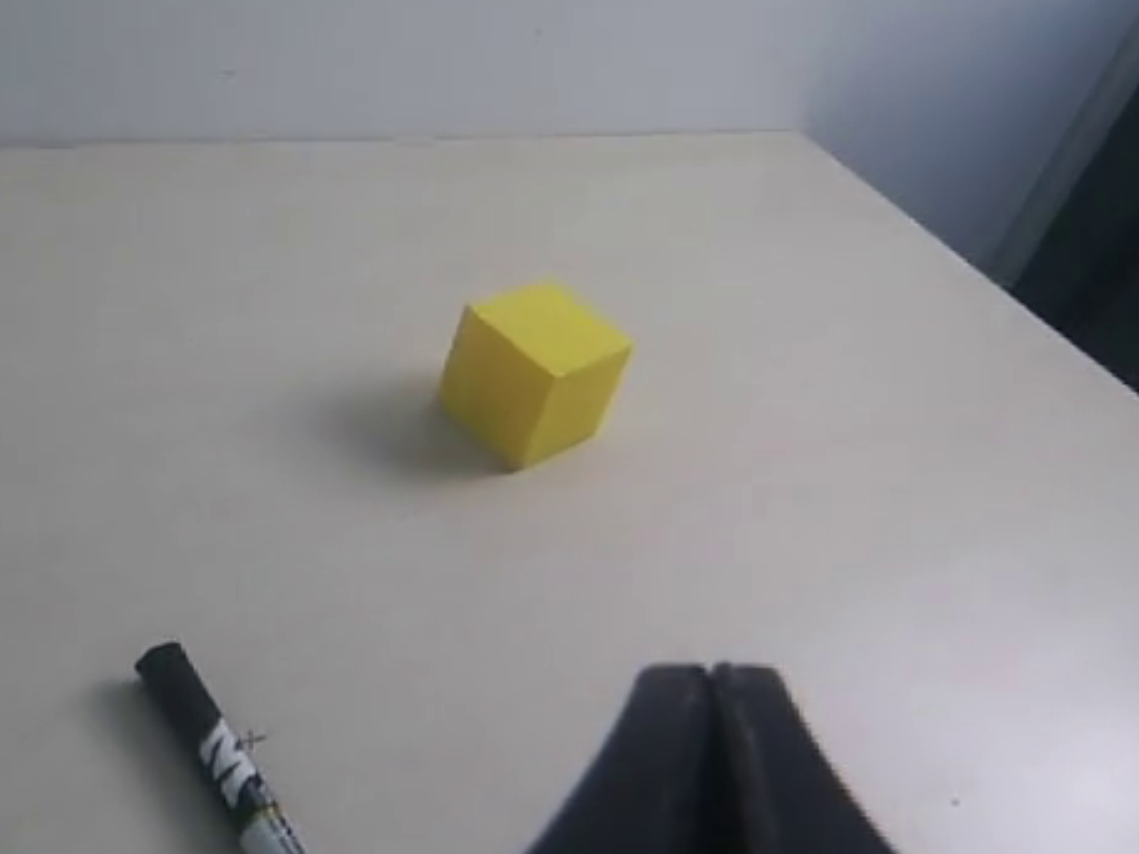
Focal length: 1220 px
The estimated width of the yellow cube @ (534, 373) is 87 millimeters.
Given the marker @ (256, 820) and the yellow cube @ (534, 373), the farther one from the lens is the yellow cube.
